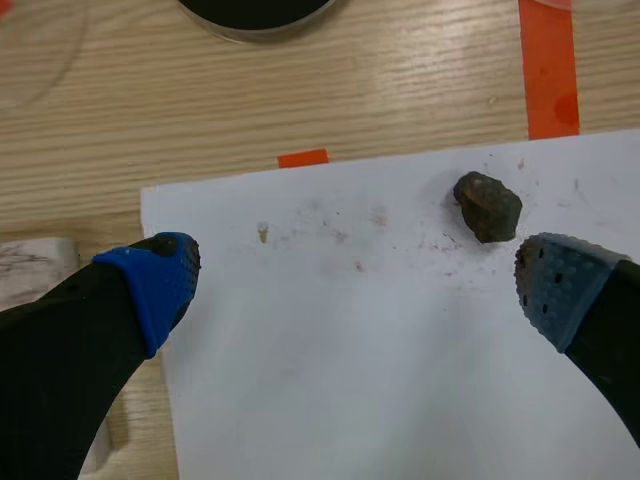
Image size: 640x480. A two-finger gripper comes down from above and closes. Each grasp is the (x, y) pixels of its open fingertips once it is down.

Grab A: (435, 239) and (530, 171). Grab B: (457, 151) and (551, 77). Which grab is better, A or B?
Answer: A

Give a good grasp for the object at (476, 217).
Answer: [[440, 235], [528, 180]]

